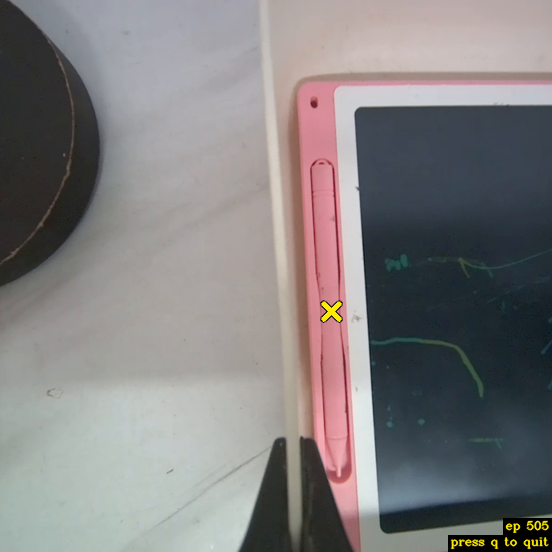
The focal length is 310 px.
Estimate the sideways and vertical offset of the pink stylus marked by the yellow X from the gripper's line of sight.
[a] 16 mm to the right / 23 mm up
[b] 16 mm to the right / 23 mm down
[a]
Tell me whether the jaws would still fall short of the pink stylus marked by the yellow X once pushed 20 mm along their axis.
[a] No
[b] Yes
[b]
